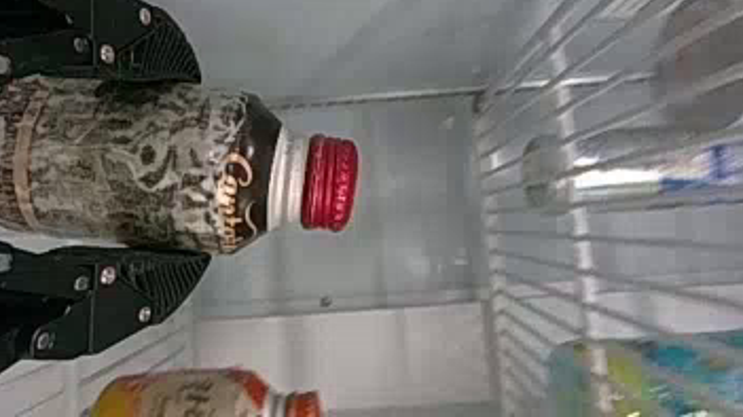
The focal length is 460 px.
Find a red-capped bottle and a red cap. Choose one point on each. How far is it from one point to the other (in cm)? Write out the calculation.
Red-capped bottle: at (161, 164), depth ≈ 13.3 cm
Red cap: at (331, 172), depth ≈ 14.6 cm
Gap in the image plane ≈ 4.9 cm
Depth gap = 14.6 - 13.3 = 1.3 cm
Distance = √(gap in the image plane² + depth gap²) = √(4.9² + 1.3²) = 5.1 cm
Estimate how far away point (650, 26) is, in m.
0.300
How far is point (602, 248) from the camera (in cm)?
42.6
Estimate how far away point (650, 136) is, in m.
0.274
